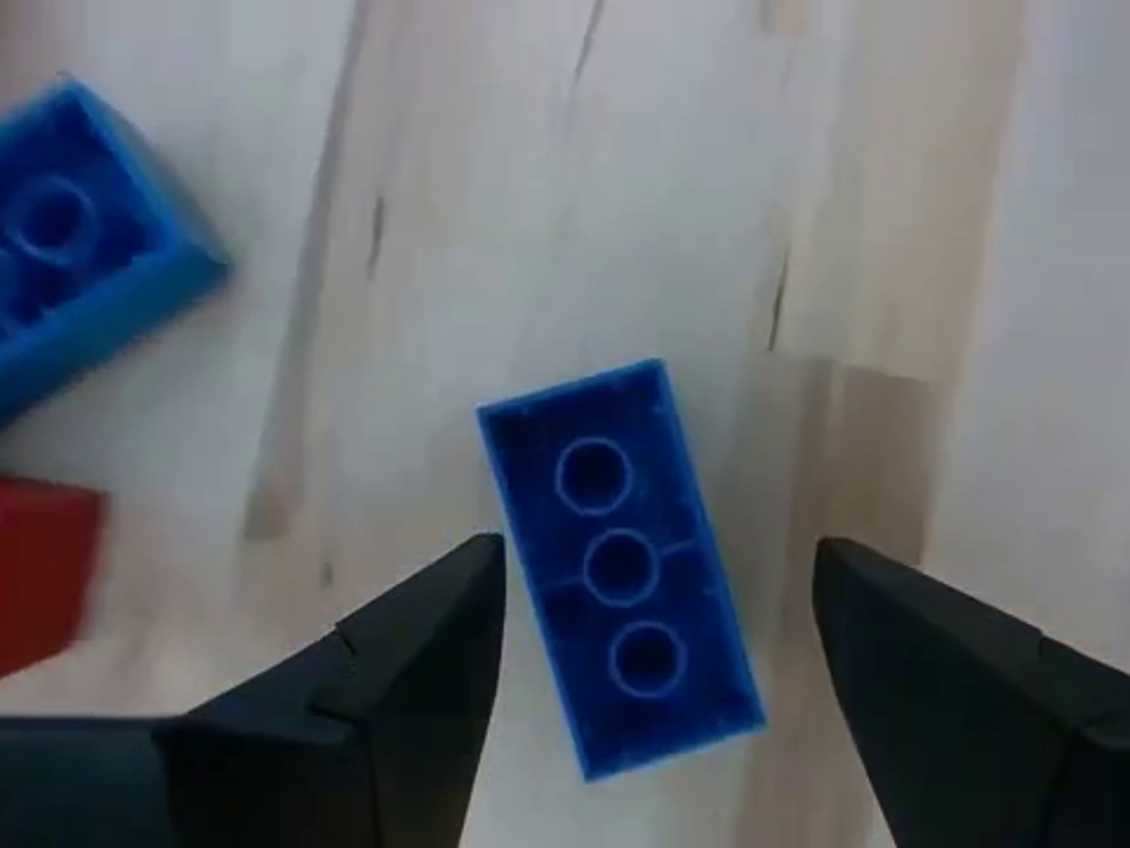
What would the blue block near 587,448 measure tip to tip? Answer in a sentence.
My estimate is 2.5in.

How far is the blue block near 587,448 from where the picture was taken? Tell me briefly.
5.1in from the camera.

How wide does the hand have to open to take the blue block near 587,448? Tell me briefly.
1.3in or so.

